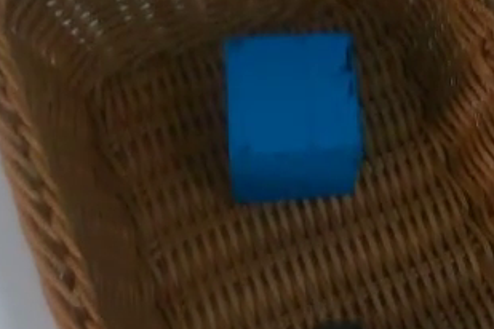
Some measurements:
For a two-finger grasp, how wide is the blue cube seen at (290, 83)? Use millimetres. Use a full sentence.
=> Edge to edge, the blue cube seen at (290, 83) spans 49 millimetres.
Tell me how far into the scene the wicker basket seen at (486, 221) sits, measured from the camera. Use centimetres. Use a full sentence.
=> The wicker basket seen at (486, 221) has a depth from the camera of 40.0 centimetres.
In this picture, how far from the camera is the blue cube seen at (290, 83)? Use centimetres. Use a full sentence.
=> The z-distance from the camera to the blue cube seen at (290, 83) is 36.6 centimetres.
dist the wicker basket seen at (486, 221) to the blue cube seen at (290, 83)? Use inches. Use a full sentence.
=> The real-world distance between the wicker basket seen at (486, 221) and the blue cube seen at (290, 83) is approximately 4.0 inches.
